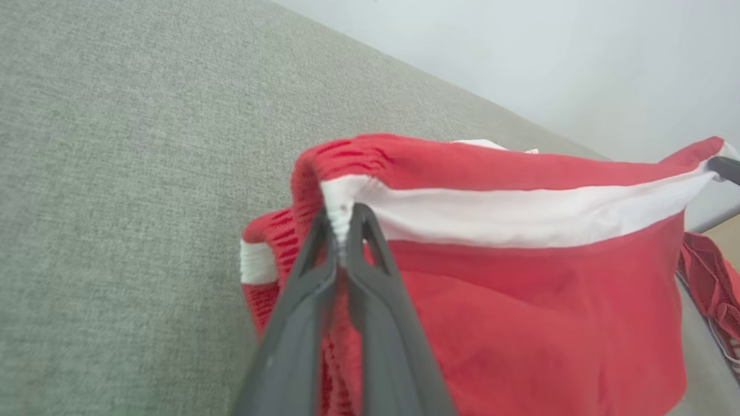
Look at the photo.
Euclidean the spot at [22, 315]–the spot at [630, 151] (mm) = 985
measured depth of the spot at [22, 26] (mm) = 148
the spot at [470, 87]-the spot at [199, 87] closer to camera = spot at [199, 87]
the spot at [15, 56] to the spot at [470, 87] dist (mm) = 583
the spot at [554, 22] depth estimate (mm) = 562
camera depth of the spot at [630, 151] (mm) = 836
